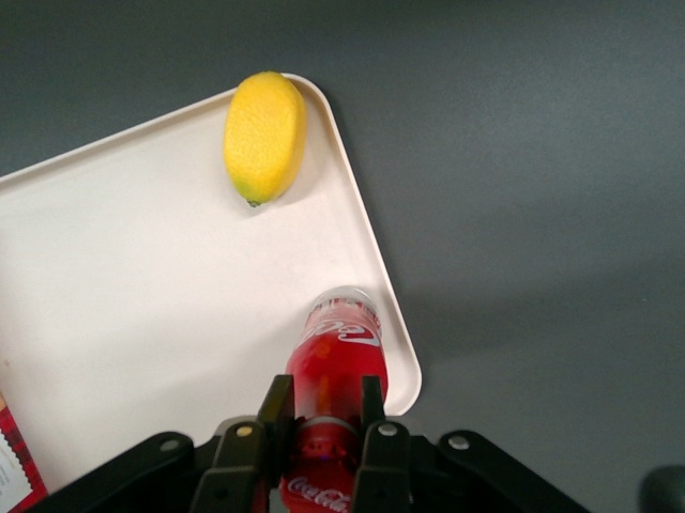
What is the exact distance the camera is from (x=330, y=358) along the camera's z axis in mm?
179

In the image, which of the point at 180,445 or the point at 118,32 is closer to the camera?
the point at 180,445

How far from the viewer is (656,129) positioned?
0.292m

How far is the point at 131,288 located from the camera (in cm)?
30.7

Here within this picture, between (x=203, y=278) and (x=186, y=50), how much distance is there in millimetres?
163

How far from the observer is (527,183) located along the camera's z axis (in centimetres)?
29.7

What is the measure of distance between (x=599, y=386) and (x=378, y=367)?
225 millimetres

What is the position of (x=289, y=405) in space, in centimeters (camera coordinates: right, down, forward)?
(-2.0, 5.0, 13.9)

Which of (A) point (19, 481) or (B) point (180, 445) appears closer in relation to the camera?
(B) point (180, 445)

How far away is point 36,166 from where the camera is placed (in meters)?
0.294

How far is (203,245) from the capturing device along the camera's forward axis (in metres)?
0.303

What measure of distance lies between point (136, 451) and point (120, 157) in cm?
25.5

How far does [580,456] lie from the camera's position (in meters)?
0.319

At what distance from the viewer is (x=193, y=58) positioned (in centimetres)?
28.9

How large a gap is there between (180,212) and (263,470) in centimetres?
23.5

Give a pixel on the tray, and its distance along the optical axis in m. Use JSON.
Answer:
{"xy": [128, 321], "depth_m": 0.309}

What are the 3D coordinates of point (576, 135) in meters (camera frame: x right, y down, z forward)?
(0.164, -0.088, 0.293)

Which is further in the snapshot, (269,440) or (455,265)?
(455,265)
